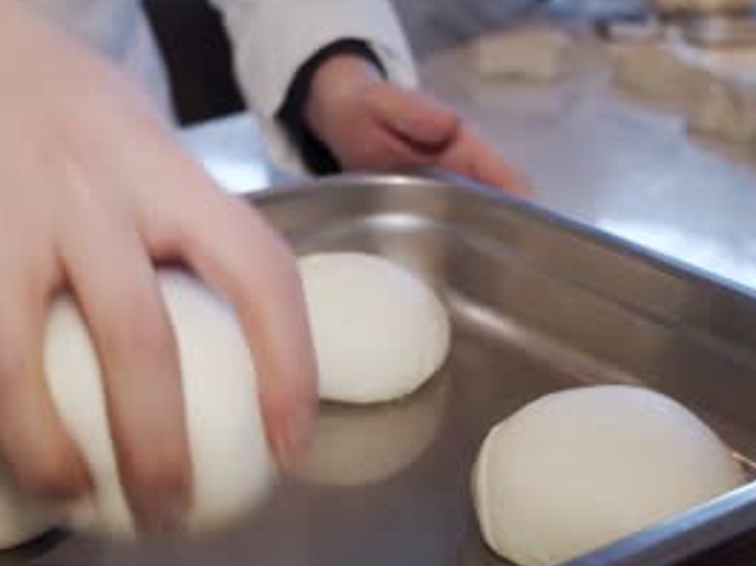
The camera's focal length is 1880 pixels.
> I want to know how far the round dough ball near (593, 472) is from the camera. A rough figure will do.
About 0.71 m.
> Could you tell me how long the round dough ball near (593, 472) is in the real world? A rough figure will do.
Best guess, 0.10 m.
